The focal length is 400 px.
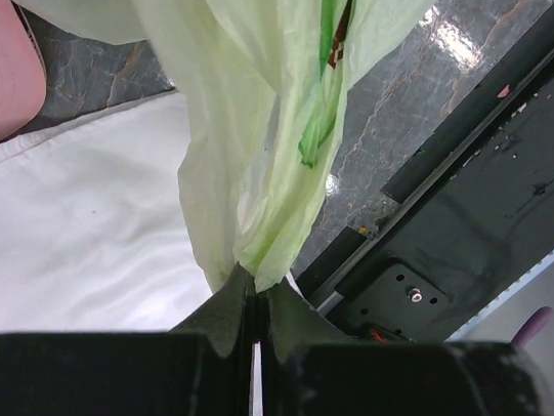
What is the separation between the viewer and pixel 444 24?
23.9cm

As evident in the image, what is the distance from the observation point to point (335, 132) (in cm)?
11.1

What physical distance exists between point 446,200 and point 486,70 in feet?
0.296

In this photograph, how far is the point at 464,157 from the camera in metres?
0.284

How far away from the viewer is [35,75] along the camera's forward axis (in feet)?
0.668

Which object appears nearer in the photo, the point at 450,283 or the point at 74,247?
the point at 74,247

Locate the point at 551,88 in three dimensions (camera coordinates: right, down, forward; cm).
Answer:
(17.8, -7.8, 26.5)

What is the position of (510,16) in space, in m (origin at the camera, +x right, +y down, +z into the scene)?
(0.139, -0.114, 0.242)

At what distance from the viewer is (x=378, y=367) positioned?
3.2 centimetres

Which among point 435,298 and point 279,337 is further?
point 435,298

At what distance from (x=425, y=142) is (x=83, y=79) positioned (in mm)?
222

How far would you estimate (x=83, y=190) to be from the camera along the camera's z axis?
0.238 meters

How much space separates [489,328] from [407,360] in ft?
1.248

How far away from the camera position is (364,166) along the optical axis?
0.275 meters

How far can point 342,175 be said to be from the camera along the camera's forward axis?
27.7cm

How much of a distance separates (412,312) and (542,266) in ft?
0.366

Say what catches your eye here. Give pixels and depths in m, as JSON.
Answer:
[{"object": "black base rail", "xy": [482, 219], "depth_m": 0.302}]

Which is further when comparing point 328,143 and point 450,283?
point 450,283
